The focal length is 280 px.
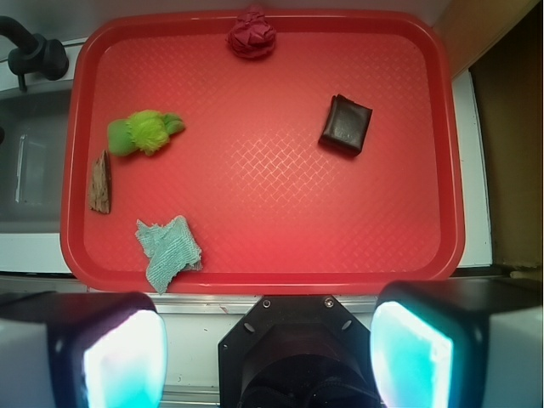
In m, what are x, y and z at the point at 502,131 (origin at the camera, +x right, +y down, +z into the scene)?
(0.277, -0.087, 0.293)

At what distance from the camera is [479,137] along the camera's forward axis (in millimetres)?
325

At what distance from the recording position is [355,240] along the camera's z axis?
1.010 ft

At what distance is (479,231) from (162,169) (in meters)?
0.377

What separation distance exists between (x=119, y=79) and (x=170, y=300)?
0.880ft

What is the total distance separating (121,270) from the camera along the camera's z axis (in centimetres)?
30.7

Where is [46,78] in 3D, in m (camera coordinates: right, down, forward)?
(-0.280, -0.171, 0.344)

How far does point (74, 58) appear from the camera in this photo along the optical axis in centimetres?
34.4

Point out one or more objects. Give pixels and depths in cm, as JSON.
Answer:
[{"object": "cloth", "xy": [169, 249], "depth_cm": 29.1}]

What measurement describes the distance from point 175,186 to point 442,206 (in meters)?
0.303

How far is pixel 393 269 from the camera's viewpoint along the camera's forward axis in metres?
0.304

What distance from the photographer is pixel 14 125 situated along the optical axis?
33.9 centimetres

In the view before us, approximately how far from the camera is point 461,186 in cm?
29.8

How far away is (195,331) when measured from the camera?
30.5 cm

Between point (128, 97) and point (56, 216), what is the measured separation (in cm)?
16.9
